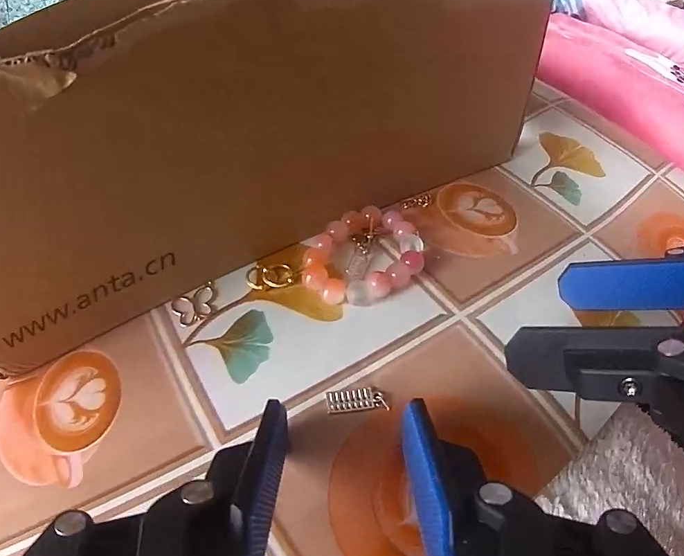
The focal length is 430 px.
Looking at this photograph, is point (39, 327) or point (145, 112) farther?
point (39, 327)

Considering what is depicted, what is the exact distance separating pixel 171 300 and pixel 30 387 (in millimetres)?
73

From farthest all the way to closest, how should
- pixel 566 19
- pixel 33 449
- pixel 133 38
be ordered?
pixel 566 19 > pixel 33 449 > pixel 133 38

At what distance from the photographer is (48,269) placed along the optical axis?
12.1 cm

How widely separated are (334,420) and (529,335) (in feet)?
0.22

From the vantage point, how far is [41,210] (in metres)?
0.11

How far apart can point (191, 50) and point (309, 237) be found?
0.10 m

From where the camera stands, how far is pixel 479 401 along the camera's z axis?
137 mm

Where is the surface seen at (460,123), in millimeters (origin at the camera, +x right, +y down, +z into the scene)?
(58, -77, 196)

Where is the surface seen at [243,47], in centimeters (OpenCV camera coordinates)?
(-3.0, -7.1, 11.4)

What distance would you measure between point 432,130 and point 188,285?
129 millimetres

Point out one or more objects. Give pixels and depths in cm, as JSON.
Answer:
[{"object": "table", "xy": [602, 220], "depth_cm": 20.8}, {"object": "small silver clasp", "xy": [354, 400], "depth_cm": 13.7}, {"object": "cardboard box", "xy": [214, 137], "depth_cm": 13.1}]

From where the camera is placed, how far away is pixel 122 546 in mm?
63

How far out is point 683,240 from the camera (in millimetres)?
195

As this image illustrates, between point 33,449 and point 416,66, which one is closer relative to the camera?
point 33,449

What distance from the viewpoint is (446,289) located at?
17.2 cm

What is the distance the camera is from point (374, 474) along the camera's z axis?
0.12 meters

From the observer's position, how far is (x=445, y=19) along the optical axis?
14.6cm
